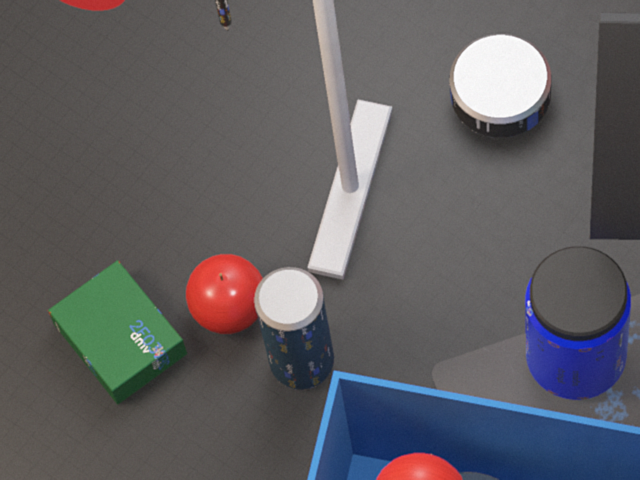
If I'm looking through this camera, how far away is the can near (295, 327)?
1. 384cm
2. 108cm
3. 203cm
3.
How far from the can near (295, 327) is the box near (117, 332)?
1. 47cm
2. 30cm
3. 12cm
4. 19cm
4.
If I'm looking through this camera, how far away is point (579, 310)?
1. 94cm
2. 435cm
3. 202cm
4. 43cm
3.
camera to the jar near (577, 323) distance pls
1. 424cm
2. 201cm
2.
i need the depth for point (503, 178)
1. 108cm
2. 222cm
2.
What's the distance from my viewpoint to the box near (117, 332)?
1. 215cm
2. 46cm
3. 100cm
1.
What's the 3D distance the jar near (577, 323) to point (579, 310)?
1cm
what's the real distance point (375, 425) to point (564, 370)
1. 16cm
2. 4cm
3. 7cm
4. 2cm
1.
